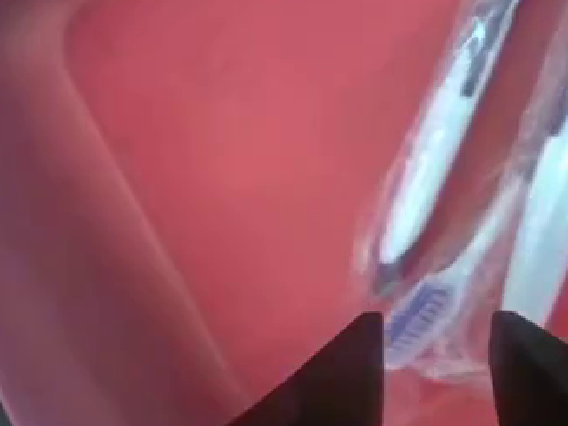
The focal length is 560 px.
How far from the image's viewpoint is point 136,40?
19.2 cm

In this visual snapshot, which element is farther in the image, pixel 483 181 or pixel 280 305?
pixel 280 305

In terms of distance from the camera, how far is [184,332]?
0.605 ft

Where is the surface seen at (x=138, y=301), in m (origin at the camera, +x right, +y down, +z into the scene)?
(-0.043, 0.027, 0.180)

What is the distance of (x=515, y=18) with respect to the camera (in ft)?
0.459

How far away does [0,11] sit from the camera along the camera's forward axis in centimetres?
19.7

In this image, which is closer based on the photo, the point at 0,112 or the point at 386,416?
the point at 386,416

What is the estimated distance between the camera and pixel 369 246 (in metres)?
0.164

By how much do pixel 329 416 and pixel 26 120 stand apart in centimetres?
16.3

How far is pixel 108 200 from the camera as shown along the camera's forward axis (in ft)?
0.630

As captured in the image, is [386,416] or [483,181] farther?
[386,416]

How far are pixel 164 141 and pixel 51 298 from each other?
58 millimetres

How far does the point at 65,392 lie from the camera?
15.3cm

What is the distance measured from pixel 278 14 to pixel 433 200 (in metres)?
0.072

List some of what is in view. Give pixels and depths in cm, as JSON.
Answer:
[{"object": "pink tray", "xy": [183, 127], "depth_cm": 18.8}]

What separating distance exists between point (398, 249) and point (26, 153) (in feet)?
0.382

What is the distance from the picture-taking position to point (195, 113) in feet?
0.609

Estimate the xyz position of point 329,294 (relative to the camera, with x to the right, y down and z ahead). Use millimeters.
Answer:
(14, 25, 171)
